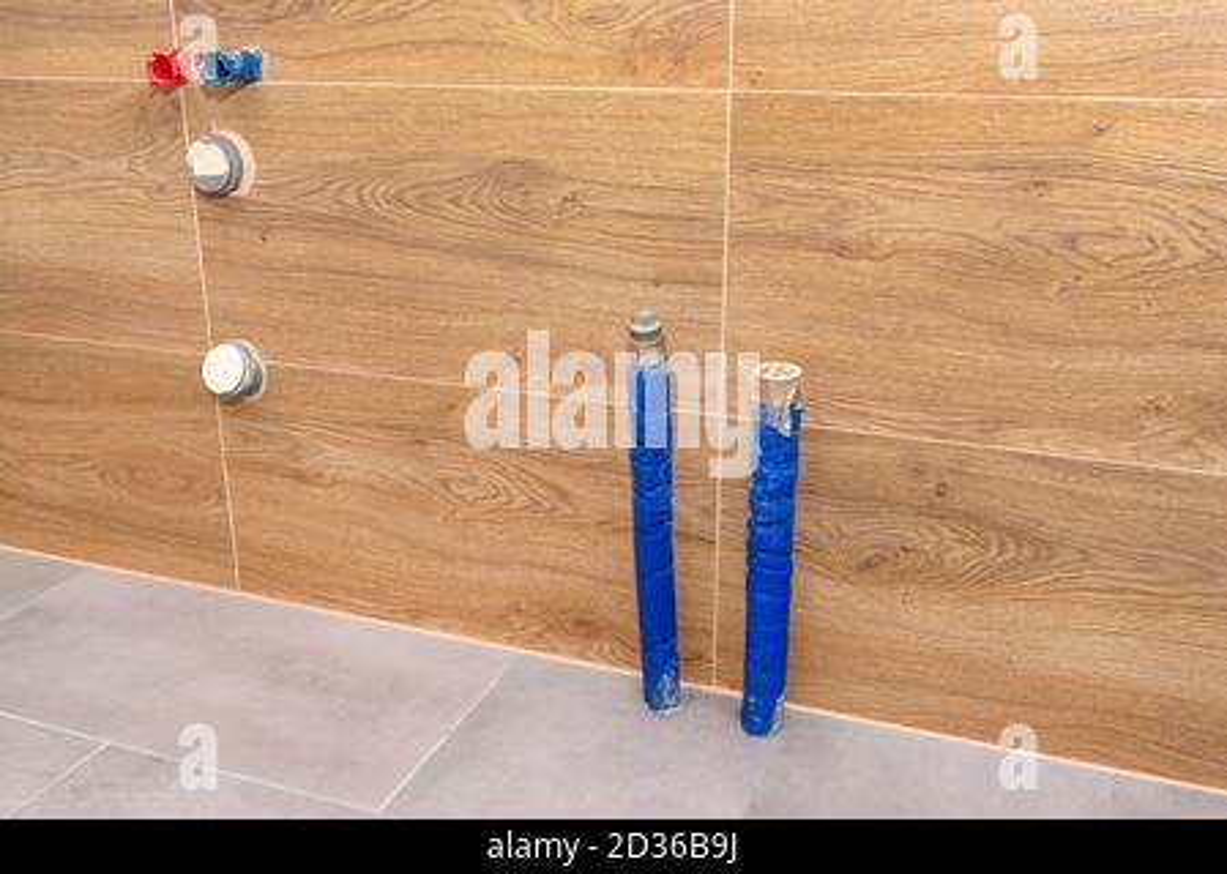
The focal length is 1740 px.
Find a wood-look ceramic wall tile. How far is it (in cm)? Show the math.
Position in the image: (465, 225)
Edge pixels: (203, 230), (722, 214)
Size in the image = sqrt((722 - 203)**2 + (230 - 214)**2) = 519 px
Actual size ~ 50.0 cm
Depth = focal length * actual size / size in the image = 1740 * 50.0 / 519 = 167.6 cm
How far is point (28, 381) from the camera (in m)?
1.970
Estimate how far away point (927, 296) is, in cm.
153.8
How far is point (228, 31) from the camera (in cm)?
171.0
